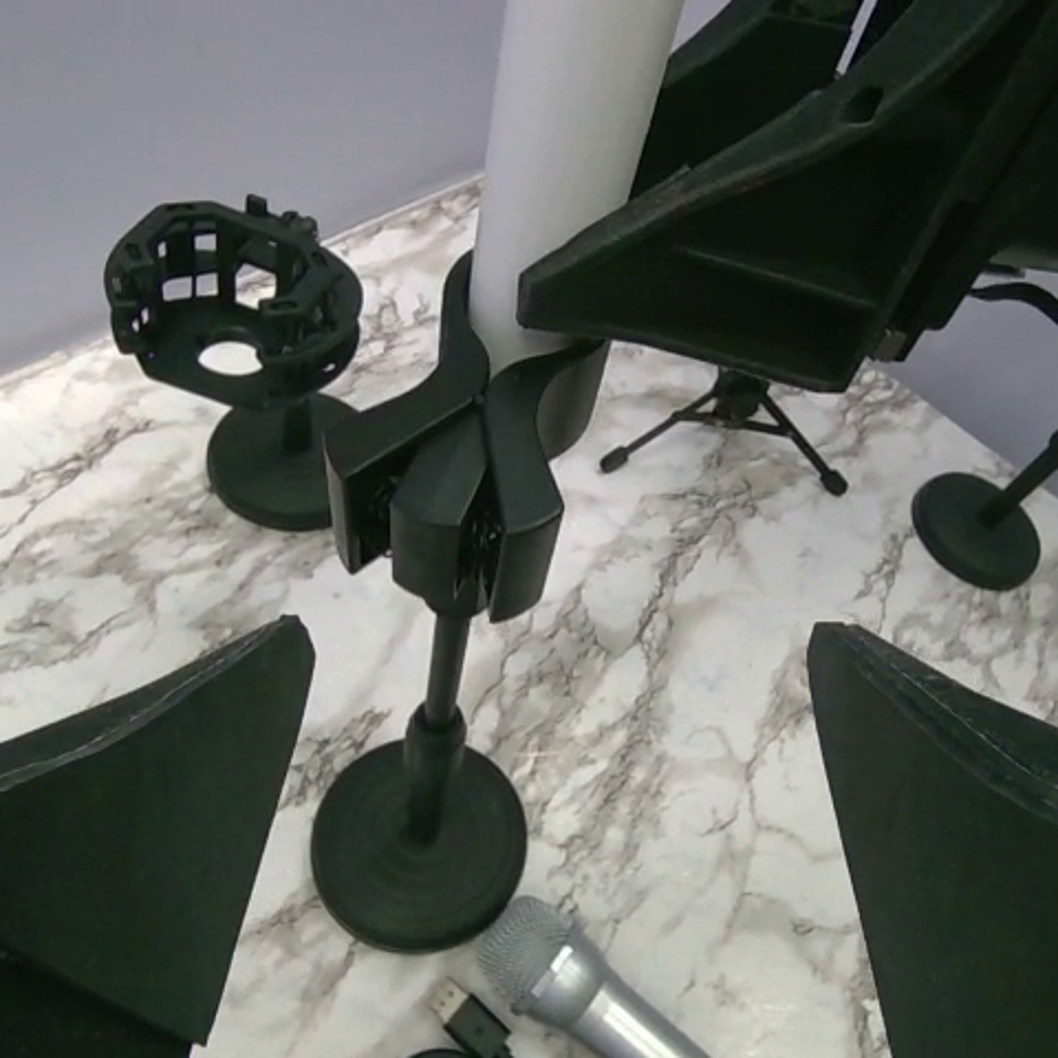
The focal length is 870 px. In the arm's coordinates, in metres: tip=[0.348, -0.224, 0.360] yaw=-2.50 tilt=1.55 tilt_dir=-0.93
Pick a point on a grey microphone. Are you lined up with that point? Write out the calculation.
Grey microphone: pixel (538, 957)
Where the gripper would land if lowered vertically: (415, 1010)
Offset right in the picture: about 0.051 m
Offset up in the picture: about 0.017 m
Picture right, in the arm's axes = (cos(yaw), sin(yaw)) = (cos(-2.50), sin(-2.50)) = (-0.801, -0.598)
Picture up, in the arm's axes = (-sin(yaw), cos(yaw)) = (0.598, -0.801)
Move = offset right * picture right + offset up * picture up = 0.051 * (-0.801, -0.598) + 0.017 * (0.598, -0.801) = (-0.031, -0.044) m
New position = tip + move = (0.348, -0.224) + (-0.031, -0.044) = (0.317, -0.268) m
Length of the move = sqrt((-0.031)^2 + (-0.044)^2) = 0.054 m
Lined up (within 0.02 m)? 0.054 >= 0.02, so no
